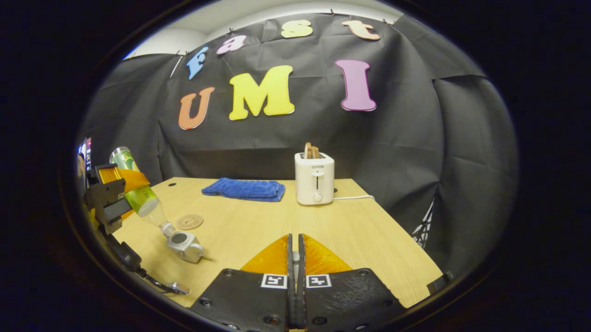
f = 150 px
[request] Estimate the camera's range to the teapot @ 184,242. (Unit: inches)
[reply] I'd estimate 7.9 inches.
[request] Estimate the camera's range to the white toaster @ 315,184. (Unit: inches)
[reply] I'd estimate 18.3 inches.
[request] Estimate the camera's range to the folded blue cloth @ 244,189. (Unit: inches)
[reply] I'd estimate 24.2 inches.
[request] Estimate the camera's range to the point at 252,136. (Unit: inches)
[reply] I'd estimate 27.2 inches.
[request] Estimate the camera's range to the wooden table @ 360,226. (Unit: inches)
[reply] I'd estimate 13.8 inches.
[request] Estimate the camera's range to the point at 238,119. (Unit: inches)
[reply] I'd estimate 27.0 inches.
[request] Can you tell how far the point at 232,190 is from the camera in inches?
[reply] It's roughly 23.8 inches from the lens.
